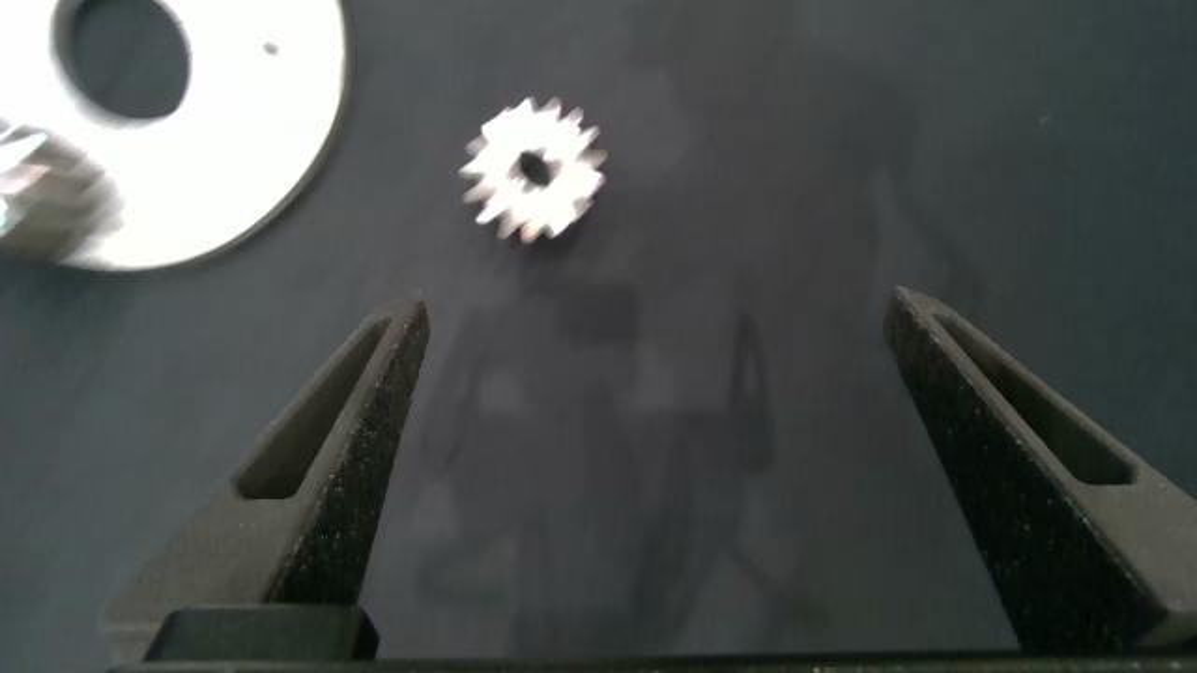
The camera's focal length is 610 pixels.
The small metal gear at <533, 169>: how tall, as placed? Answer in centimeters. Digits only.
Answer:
2.3
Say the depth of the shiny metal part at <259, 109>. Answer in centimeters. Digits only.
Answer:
20.4
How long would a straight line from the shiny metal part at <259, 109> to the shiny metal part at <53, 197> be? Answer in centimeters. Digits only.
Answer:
6.5
